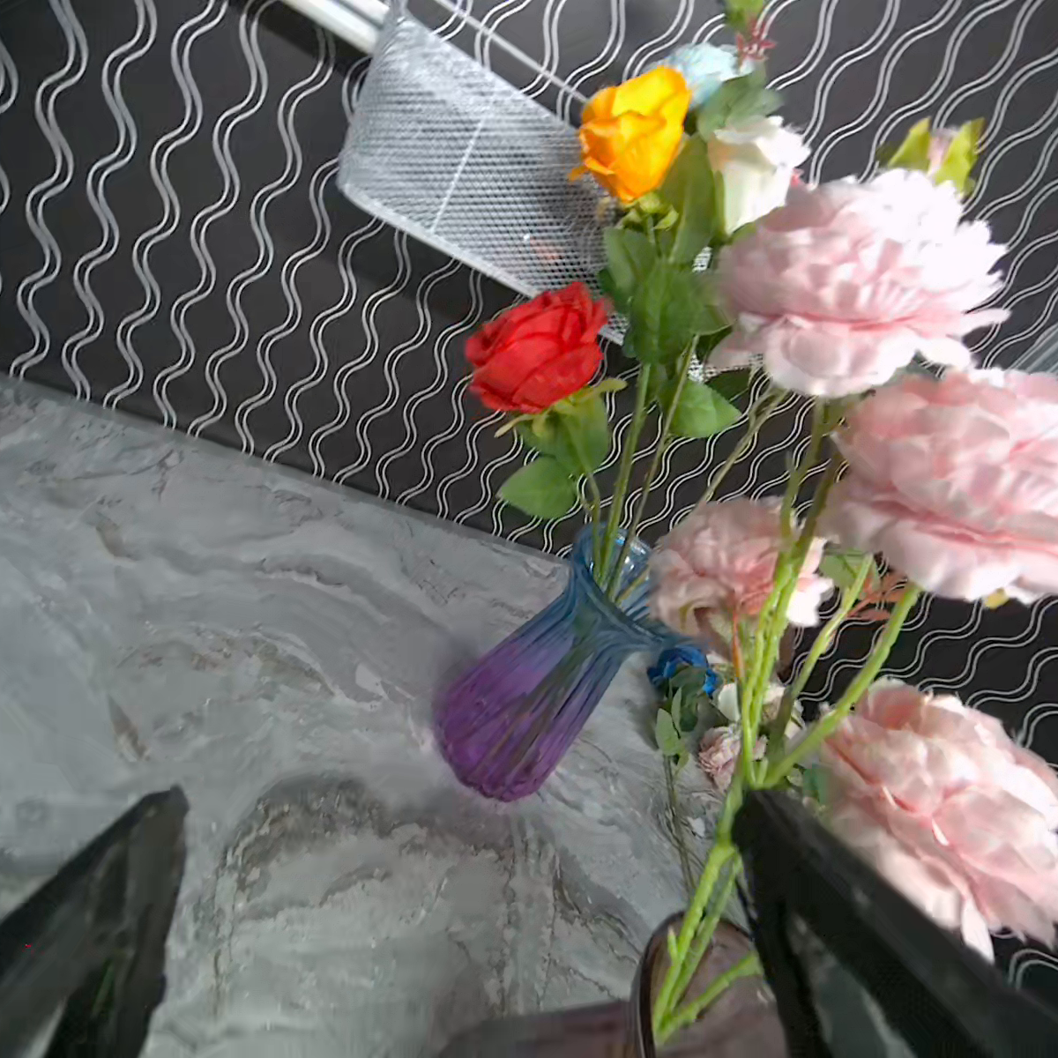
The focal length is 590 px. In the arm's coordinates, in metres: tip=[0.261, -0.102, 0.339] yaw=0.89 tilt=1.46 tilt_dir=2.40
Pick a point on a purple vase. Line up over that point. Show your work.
Purple vase: pixel (512, 711)
Where the gripper would land: below the image
Offset right in the image ~ 0.168 m
Offset up in the image ~ 0.240 m
Image right, in the arm's axes = (cos(yaw), sin(yaw)) = (cos(0.89), sin(0.89)) = (0.629, 0.777)
Image up, in the arm's axes = (-sin(yaw), cos(yaw)) = (-0.777, 0.629)
Move = offset right * image right + offset up * image up = 0.168 * (0.629, 0.777) + 0.240 * (-0.777, 0.629) = (-0.081, 0.281) m
Goal = tip + move = (0.261, -0.102) + (-0.081, 0.281) = (0.180, 0.179) m
Distance to move = sqrt((-0.081)**2 + 0.281**2) = 0.292 m
Already lined up (within 0.02 m)? 0.292 >= 0.02, so no
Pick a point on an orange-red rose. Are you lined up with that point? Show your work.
Orange-red rose: pixel (536, 354)
Where the gripper would land: below the image
Offset right in the image ~ 0.038 m
Offset up in the image ~ 0.238 m
Image right, in the arm's axes = (cos(yaw), sin(yaw)) = (cos(0.89), sin(0.89)) = (0.629, 0.777)
Image up, in the arm's axes = (-sin(yaw), cos(yaw)) = (-0.777, 0.629)
Move = offset right * image right + offset up * image up = 0.038 * (0.629, 0.777) + 0.238 * (-0.777, 0.629) = (-0.161, 0.179) m
Goal = tip + move = (0.261, -0.102) + (-0.161, 0.179) = (0.100, 0.077) m
Distance to move = sqrt((-0.161)**2 + 0.179**2) = 0.241 m
Lined up (within 0.02 m)? 0.241 >= 0.02, so no
